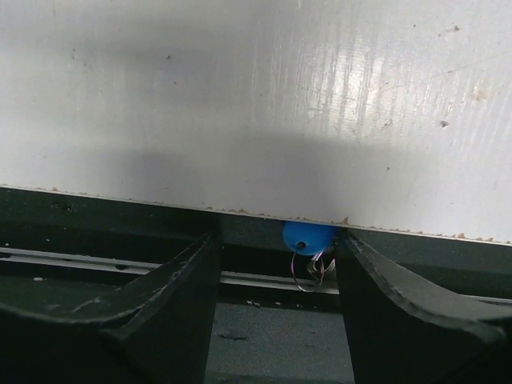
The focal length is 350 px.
Suppose the dark rail at (102, 232) gets packed so it sits right over the blue key at (309, 237). In the photo, does the dark rail at (102, 232) move right or left? right
Suppose a bug flipped the camera feed horizontally. Would the blue key at (309, 237) then show up to the right or left of the dark rail at (102, 232)? left
